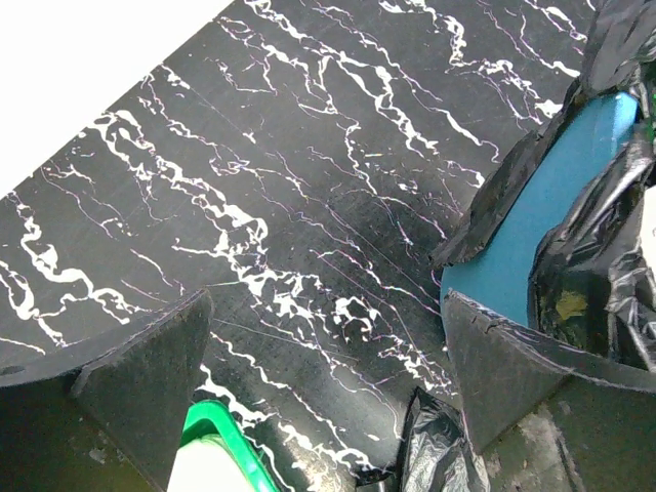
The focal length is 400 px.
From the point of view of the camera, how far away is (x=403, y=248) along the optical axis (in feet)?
1.28

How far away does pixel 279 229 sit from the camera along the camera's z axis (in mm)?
389

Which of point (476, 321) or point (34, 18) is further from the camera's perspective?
point (34, 18)

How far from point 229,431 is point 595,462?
270 millimetres

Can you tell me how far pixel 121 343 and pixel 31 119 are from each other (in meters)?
0.41

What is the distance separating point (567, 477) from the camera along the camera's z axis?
0.242ft

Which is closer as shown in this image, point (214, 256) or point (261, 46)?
point (214, 256)

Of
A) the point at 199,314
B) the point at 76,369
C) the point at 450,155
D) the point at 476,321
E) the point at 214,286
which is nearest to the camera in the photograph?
the point at 76,369

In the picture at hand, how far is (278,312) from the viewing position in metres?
0.37

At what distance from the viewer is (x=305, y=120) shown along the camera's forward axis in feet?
1.37

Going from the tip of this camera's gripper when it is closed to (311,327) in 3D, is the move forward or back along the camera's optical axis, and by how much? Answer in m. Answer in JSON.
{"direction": "forward", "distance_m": 0.221}

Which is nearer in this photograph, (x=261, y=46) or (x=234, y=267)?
(x=234, y=267)

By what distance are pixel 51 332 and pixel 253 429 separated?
0.667ft

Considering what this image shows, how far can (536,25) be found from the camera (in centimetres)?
45.7

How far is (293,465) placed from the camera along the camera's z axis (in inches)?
13.51

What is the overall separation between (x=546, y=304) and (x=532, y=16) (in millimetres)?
444

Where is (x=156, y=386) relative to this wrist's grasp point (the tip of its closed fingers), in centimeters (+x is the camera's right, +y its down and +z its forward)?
(-4.3, 1.6, -4.6)

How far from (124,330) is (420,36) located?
0.46 m

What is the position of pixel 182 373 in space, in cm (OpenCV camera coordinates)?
(-4.5, 3.8, 12.2)

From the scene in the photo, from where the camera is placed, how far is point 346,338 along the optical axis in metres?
0.37

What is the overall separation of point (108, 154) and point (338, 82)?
9.80 inches

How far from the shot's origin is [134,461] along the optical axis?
0.09 m

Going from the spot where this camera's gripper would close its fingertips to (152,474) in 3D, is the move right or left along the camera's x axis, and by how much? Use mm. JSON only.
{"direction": "left", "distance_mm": 44}

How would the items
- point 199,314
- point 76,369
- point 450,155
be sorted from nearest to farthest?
point 76,369
point 199,314
point 450,155

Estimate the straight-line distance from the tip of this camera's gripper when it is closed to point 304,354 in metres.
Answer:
0.23

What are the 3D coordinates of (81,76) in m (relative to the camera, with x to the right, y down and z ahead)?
(-0.249, -0.174, 0.397)

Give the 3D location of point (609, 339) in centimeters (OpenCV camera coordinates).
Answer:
(9.8, 3.2, 13.9)
